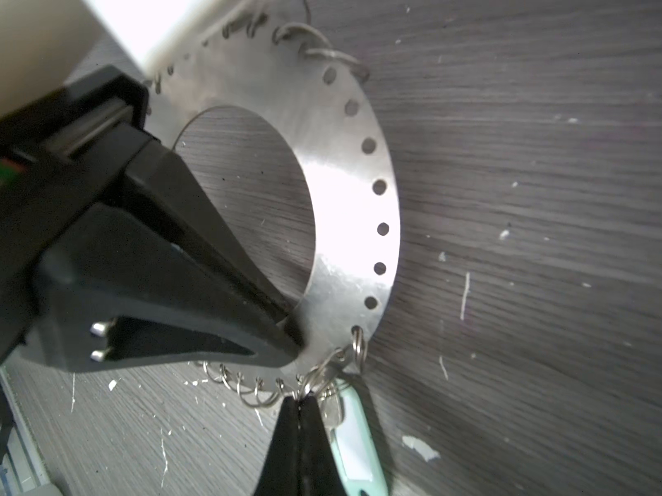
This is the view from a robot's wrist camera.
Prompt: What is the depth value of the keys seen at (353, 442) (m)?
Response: roughly 0.112 meters

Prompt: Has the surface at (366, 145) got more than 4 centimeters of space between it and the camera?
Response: yes

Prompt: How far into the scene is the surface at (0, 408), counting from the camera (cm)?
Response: roughly 27.2 centimeters

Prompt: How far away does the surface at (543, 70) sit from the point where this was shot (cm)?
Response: roughly 11.1 centimeters

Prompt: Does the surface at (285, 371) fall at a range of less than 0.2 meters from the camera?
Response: yes

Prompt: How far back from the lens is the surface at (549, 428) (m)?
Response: roughly 0.096 meters

